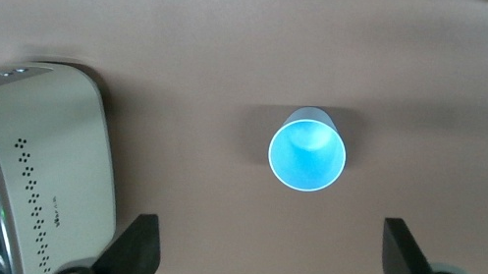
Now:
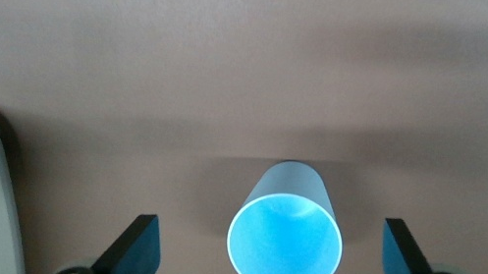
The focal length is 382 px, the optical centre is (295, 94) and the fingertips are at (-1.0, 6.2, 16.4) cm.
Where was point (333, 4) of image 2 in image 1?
out of view
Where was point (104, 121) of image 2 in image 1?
[174, 78]
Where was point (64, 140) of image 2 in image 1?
[144, 92]
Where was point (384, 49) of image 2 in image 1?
[376, 25]
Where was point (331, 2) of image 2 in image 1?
out of view
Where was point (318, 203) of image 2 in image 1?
[329, 127]
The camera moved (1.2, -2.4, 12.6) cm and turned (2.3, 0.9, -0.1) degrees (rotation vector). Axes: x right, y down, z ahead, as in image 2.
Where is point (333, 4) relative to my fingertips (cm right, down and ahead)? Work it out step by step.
Same point in image 1: out of view, so can't triangulate
Estimated depth ~ 29.8 cm
Right of the camera = (x - centre x) * depth / focal length = (333 - 295) * 29.8 / 382 = 3.0 cm
Down from the camera = (y - centre y) * depth / focal length = (4 - 94) * 29.8 / 382 = -7.0 cm
From the fingertips = (right, down, depth) - fingertips = (3.0, -7.0, 29.8) - (-1.0, 6.2, 16.4) = (4.0, -13.2, 13.4) cm
Is that point where the fingertips would close? no
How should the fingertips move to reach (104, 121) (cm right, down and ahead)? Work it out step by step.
Same point in image 1: (174, 78)
Lens distortion: small
Corrected for the turn = (174, 78) rotated by (-2.3, -0.9, 0.1) degrees = (167, 93)
Shift in x = 167 - 104 = 63 px
Pixels from centre = 167 - 295 = -128 px
Depth = (focal length * move right - pixels from centre * move ahead) / shift = (382 * 1.2 - (-128) * 12.6) / 63 = (458.4 - (-1612.8)) / 63 = 2071.2 / 63 = 32.9 cm
Right of the camera ~ -16.6 cm
Down from the camera ~ 2.3 cm
From the fingertips = (right, down, depth) - fingertips = (-16.6, 2.3, 32.9) - (-1.0, 6.2, 16.4) = (-15.6, -3.9, 16.5) cm
Is that point where the fingertips would close? no
